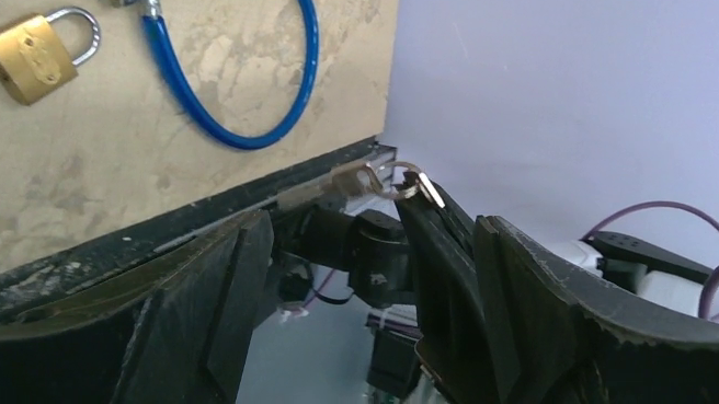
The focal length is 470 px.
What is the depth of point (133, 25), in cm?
29.5
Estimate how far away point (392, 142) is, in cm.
79.5
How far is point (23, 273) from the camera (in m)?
0.27
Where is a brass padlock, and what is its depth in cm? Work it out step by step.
Location: (25, 54)
Edges: (28, 18), (62, 84)
Span in pixels = √((62 − 28)² + (84 − 18)²) = 74 px
Real span ≈ 3.5 cm
Depth = focal length × real span / span in pixels = 470 × 3.5 / 74 = 22.2 cm
